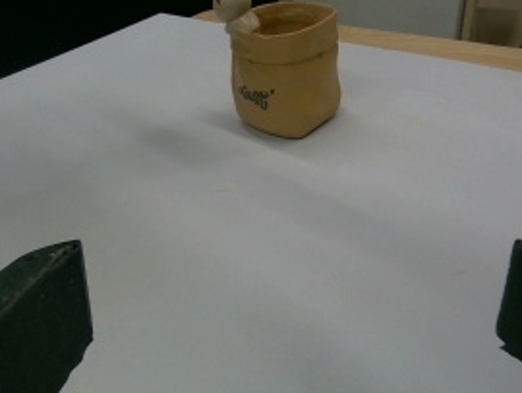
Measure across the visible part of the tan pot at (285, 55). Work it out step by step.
True span: about 7.5 cm
Edge pixels: (232, 71), (336, 68)
Apparent span = sqrt((336 - 232)^2 + (71 - 68)^2) = 104 px
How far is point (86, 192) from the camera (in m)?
0.309
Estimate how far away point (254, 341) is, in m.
0.191
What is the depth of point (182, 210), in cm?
27.3
